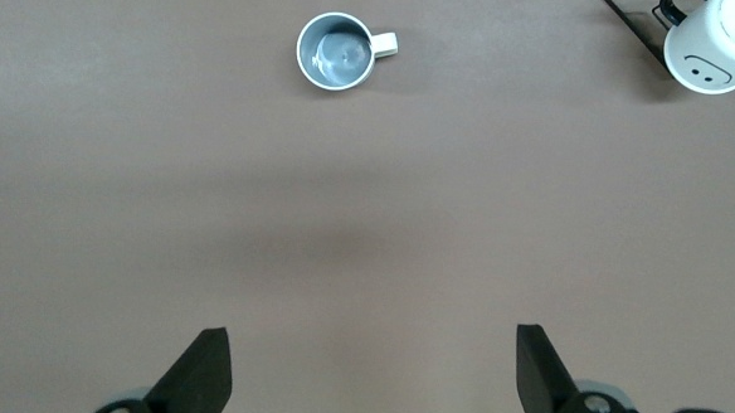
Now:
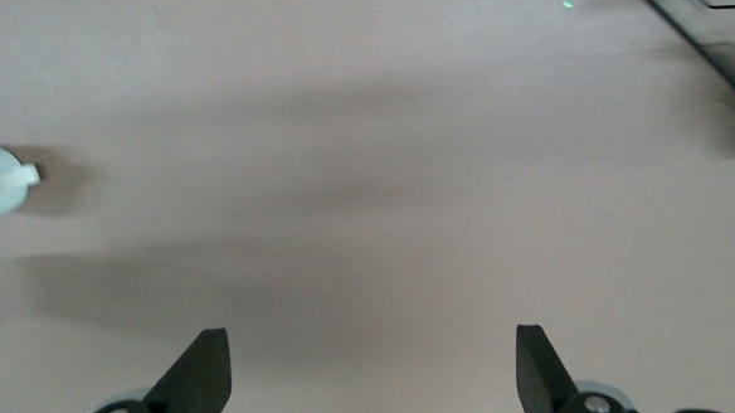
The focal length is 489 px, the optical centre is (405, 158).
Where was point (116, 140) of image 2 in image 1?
[151, 70]
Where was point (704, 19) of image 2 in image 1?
out of view
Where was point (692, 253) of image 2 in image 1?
[621, 181]
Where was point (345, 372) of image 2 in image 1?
[333, 283]
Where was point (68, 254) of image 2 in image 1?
[96, 171]
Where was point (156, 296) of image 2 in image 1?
[171, 211]
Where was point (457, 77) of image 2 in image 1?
[438, 29]
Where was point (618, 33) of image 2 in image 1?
[562, 0]
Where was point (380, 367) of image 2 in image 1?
[364, 278]
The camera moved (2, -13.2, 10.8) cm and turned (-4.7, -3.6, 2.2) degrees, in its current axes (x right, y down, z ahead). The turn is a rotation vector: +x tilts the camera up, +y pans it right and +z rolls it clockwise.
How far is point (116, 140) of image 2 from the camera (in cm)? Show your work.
Same point in image 1: (151, 70)
Lens distortion: small
Without the rotation = (151, 70) rotated by (4.7, 3.6, -2.2) degrees = (181, 40)
Disparity in y = 40 - 140 = -100 px
Pixels from centre = 40 - 158 = -118 px
Depth = (focal length * move down - pixels from centre * move ahead) / disparity = (489 * (-13.2) - (-118) * 10.8) / (-100) = (-6454.8 - (-1274.4)) / (-100) = -5180.4 / (-100) = 51.8 cm
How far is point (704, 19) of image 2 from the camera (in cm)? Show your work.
Same point in image 1: out of view, so can't triangulate
Depth ≈ 44.9 cm
